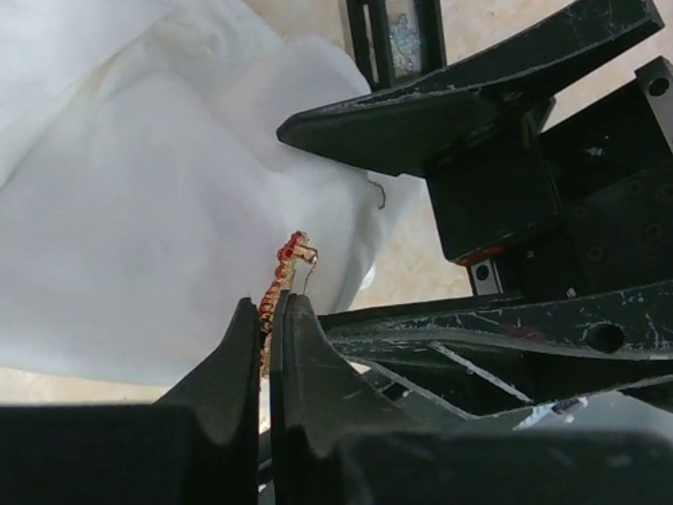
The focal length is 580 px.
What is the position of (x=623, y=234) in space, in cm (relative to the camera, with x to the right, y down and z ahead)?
(8.7, -0.6, 18.7)

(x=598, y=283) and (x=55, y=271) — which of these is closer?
(x=598, y=283)

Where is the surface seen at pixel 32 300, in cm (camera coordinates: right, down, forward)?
(-13.8, 2.2, 25.2)

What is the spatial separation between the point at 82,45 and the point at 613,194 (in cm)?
23.8

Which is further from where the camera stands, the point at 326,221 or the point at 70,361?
the point at 70,361

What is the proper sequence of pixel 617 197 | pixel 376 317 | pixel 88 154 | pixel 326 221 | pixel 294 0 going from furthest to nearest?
pixel 294 0 → pixel 88 154 → pixel 326 221 → pixel 617 197 → pixel 376 317

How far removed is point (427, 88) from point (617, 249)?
0.078 metres

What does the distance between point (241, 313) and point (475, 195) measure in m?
0.126

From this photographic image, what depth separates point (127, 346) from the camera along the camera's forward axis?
252mm

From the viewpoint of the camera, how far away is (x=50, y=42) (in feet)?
0.854

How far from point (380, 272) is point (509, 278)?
25.2 centimetres

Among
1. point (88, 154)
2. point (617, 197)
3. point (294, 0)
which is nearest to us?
point (617, 197)

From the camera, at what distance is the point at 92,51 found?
0.886 feet

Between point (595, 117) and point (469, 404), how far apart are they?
110mm

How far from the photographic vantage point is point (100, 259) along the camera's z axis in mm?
260

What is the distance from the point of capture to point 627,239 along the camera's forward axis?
7.34 inches

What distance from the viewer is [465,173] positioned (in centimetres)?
23.1

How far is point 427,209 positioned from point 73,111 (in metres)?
0.298

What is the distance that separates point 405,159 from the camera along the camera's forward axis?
0.224 meters

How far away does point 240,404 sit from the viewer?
0.080 m

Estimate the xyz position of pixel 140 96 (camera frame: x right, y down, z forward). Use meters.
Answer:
(-0.100, -0.079, 0.284)

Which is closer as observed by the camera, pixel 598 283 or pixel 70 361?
pixel 598 283

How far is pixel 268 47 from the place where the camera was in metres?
0.369
